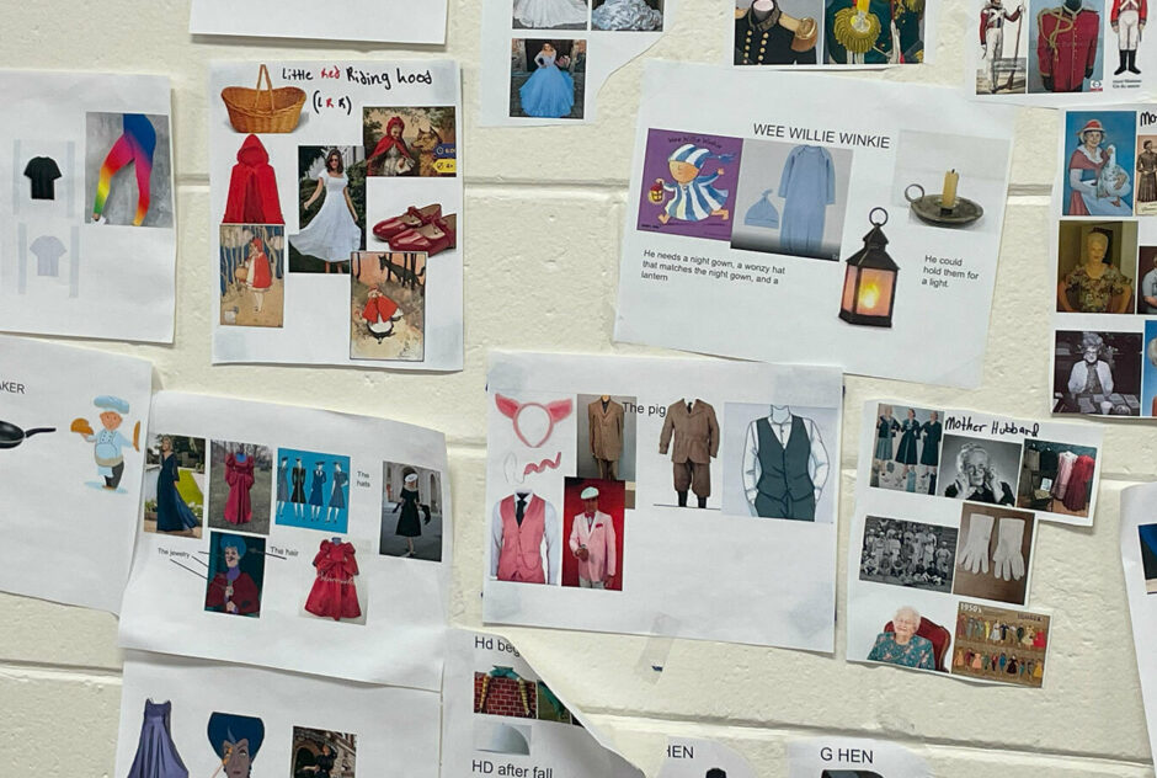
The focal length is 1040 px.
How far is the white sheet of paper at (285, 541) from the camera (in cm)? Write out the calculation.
Opposite edges: (143, 518), (450, 562)
Real size ~ 28.2 cm
Size in the image = sqrt((450 - 143)**2 + (562 - 518)**2) = 310 px
Depth = focal length * real size / size in the image = 1040 * 28.2 / 310 = 94.6 cm
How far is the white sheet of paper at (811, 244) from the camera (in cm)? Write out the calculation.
Opposite edges: (628, 196), (1000, 244)
Real size ~ 30.9 cm
Size in the image = sqrt((1000 - 628)**2 + (244 - 196)**2) = 375 px
Depth = focal length * real size / size in the image = 1040 * 30.9 / 375 = 85.7 cm
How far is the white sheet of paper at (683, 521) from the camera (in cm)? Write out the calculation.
Opposite edges: (486, 501), (838, 501)
Real size ~ 30.4 cm
Size in the image = 838 - 486 = 352 px
Depth = focal length * real size / size in the image = 1040 * 30.4 / 352 = 89.8 cm
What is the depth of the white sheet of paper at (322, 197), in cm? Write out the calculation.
Opposite edges: (336, 60), (336, 366)
Real size ~ 26.4 cm
Size in the image = 366 - 60 = 306 px
Depth = focal length * real size / size in the image = 1040 * 26.4 / 306 = 89.7 cm
